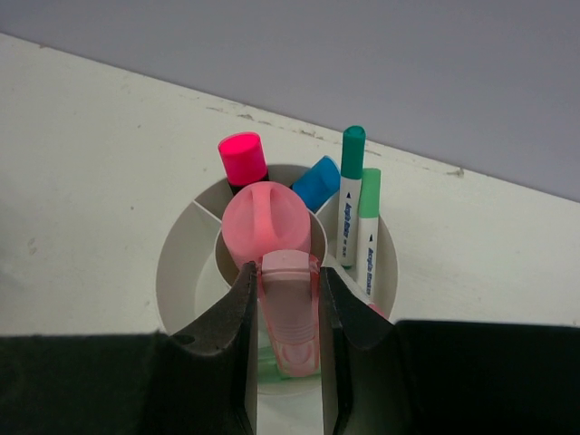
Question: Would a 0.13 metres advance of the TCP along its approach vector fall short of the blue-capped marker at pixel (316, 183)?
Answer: nope

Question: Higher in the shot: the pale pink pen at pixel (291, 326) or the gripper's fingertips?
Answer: the gripper's fingertips

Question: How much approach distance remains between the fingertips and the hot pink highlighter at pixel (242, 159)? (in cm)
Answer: 8.9 centimetres

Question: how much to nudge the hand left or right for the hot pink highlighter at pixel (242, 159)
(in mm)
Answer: 29 millimetres left

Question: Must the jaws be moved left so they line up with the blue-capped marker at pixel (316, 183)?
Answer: nope

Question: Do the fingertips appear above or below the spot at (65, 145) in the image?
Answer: below

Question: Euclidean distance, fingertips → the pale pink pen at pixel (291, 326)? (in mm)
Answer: 23 millimetres

